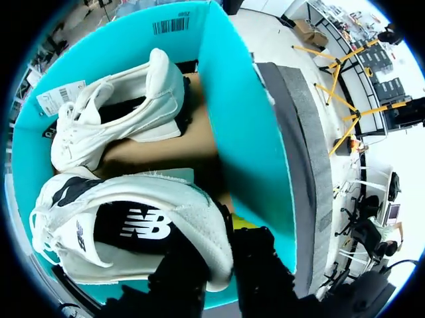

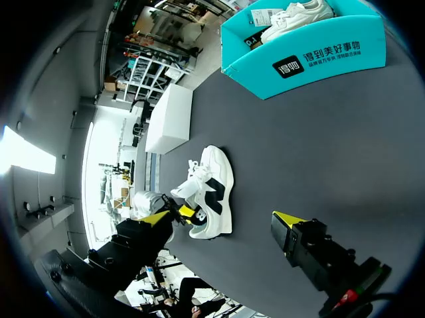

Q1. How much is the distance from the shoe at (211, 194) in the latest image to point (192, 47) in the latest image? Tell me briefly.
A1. 432.8 cm

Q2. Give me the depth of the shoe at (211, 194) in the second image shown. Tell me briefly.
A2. About 37.7 cm.

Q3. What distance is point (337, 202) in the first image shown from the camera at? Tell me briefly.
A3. Roughly 134.2 cm from the viewpoint.

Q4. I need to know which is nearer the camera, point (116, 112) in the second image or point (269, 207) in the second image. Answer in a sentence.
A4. Point (269, 207) in the second image is nearer the lens.

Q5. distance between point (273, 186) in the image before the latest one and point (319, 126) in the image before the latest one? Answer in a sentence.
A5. My estimate is 30.7 cm.

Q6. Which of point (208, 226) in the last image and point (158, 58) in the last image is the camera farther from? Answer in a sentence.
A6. Point (158, 58) in the last image is further away.

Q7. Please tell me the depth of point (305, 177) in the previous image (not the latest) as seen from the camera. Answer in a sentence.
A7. The depth is 26.7 cm.

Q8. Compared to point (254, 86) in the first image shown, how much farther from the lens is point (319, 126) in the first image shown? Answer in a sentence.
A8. I'd say 20.5 cm.

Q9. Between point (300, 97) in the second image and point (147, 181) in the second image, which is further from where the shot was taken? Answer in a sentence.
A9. I think point (147, 181) in the second image.

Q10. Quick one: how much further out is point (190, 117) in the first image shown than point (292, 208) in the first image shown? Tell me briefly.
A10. Around 13.0 cm, I think.

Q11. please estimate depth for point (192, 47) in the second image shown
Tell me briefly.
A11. Depth: 290.5 cm.

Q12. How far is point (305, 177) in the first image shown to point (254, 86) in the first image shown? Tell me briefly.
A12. Best guess: 25.9 cm.

